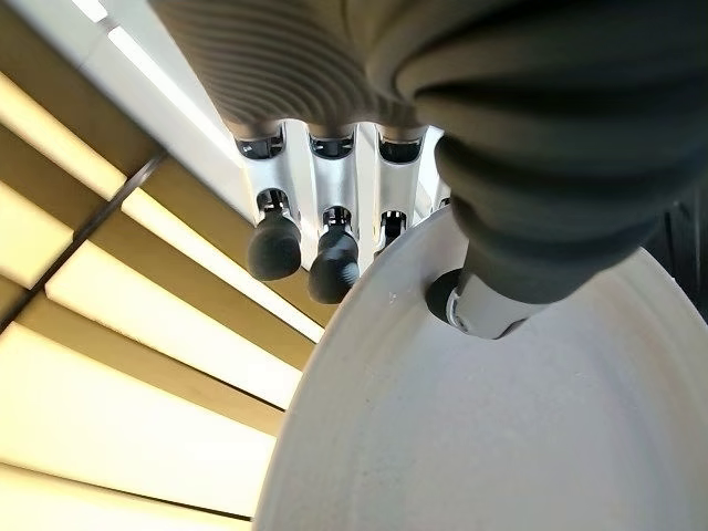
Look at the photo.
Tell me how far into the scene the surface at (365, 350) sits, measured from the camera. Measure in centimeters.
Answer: 11.3cm
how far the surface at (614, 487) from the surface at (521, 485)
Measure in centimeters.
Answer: 5.3cm
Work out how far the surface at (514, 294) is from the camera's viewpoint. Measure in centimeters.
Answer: 7.8cm
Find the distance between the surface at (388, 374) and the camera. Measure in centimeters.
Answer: 12.3cm
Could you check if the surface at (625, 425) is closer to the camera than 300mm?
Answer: Yes
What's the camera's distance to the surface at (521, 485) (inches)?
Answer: 5.6in
